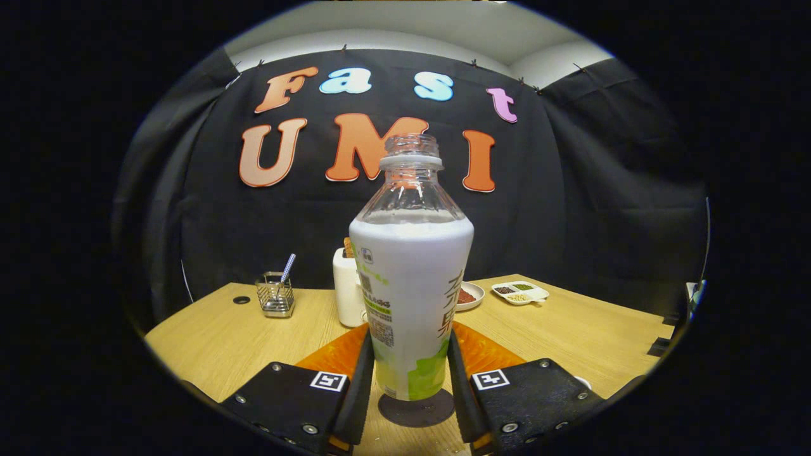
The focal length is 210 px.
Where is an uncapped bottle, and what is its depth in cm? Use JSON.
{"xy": [410, 298], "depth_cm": 8.5}
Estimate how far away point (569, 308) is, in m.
0.376
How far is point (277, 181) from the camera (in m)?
0.554
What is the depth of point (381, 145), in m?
0.621
